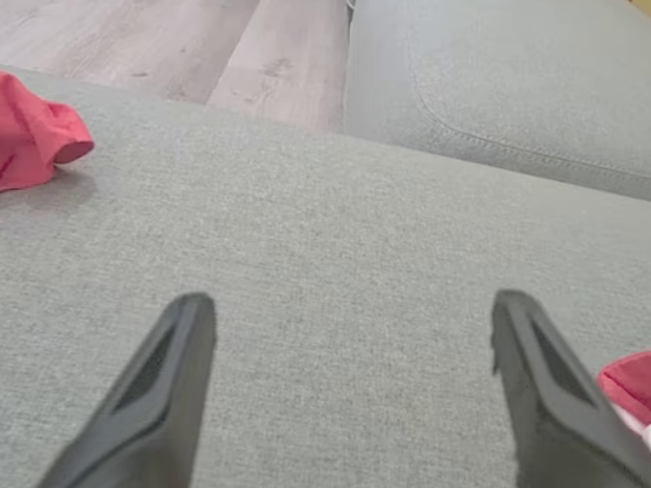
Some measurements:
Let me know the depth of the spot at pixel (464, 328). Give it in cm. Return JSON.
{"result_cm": 31.7}

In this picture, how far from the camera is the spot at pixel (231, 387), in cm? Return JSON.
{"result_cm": 26.4}

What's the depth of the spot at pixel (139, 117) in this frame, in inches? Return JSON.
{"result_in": 17.7}

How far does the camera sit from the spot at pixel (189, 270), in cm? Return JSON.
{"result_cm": 31.4}

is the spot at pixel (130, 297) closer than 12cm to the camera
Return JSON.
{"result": false}

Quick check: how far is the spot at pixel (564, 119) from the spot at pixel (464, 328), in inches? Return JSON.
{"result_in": 18.0}

